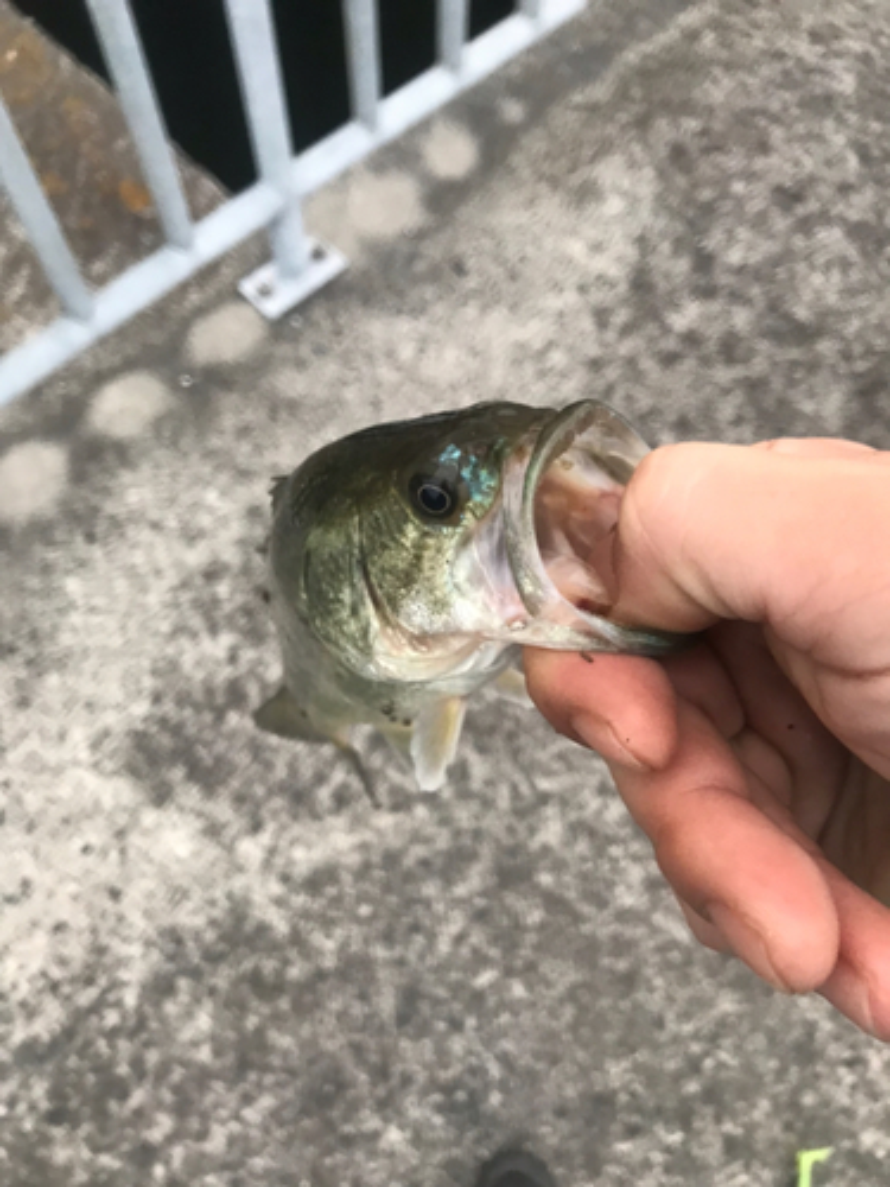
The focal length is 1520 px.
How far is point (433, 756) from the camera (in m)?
0.294
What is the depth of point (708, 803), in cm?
24.5
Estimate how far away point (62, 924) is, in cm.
37.7
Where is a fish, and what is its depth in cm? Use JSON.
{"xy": [445, 570], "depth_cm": 25.3}
